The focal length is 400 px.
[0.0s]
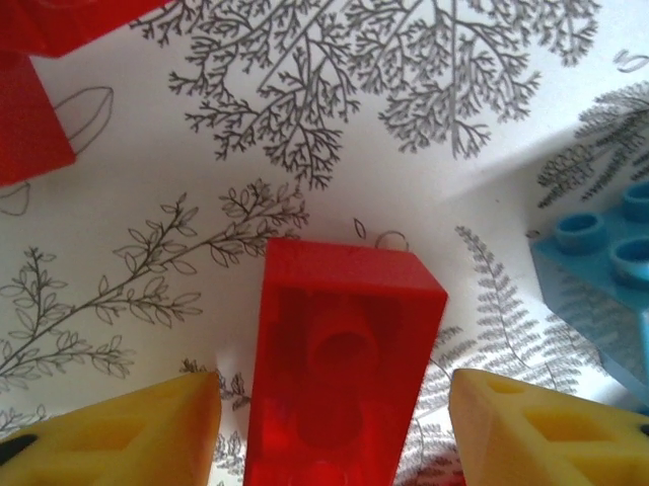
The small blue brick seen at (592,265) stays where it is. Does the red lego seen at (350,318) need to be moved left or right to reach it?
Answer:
right
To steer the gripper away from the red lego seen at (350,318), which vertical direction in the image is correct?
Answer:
down
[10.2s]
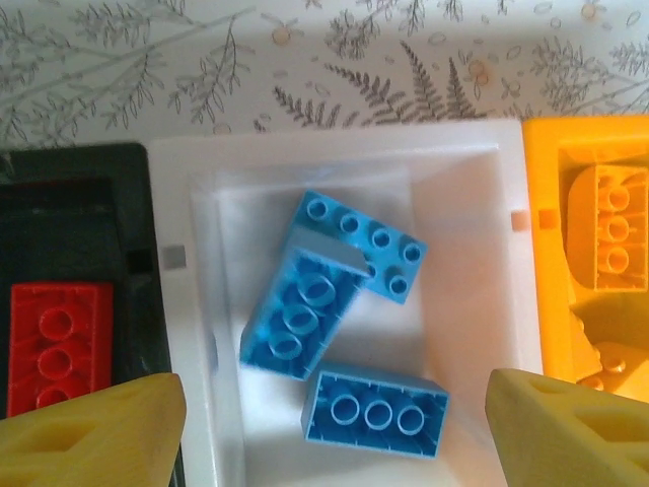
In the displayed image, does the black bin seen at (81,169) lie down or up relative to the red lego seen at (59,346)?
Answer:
up
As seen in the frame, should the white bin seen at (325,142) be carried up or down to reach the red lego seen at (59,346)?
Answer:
down
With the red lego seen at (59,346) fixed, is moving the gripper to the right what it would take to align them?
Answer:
no
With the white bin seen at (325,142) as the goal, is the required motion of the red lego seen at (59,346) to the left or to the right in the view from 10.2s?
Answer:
right
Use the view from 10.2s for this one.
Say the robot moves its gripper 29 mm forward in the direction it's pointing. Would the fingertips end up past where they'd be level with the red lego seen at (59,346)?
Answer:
no
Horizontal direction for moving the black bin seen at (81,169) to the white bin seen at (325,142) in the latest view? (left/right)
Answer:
right
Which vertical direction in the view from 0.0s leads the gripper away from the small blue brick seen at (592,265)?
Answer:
down
